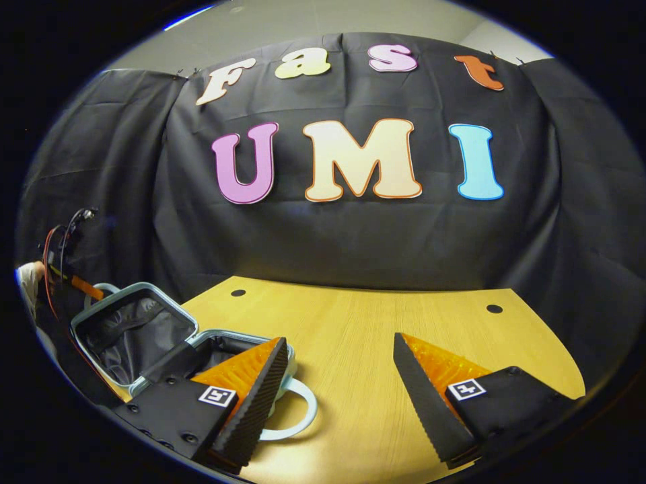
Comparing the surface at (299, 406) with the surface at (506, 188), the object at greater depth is the surface at (506, 188).
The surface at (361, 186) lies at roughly 26 in from the camera.
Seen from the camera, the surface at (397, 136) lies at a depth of 24 in.
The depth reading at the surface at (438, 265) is 26 in.
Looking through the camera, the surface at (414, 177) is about 24 in away.
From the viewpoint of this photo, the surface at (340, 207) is 27 in away.
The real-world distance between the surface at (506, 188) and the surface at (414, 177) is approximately 14 in.
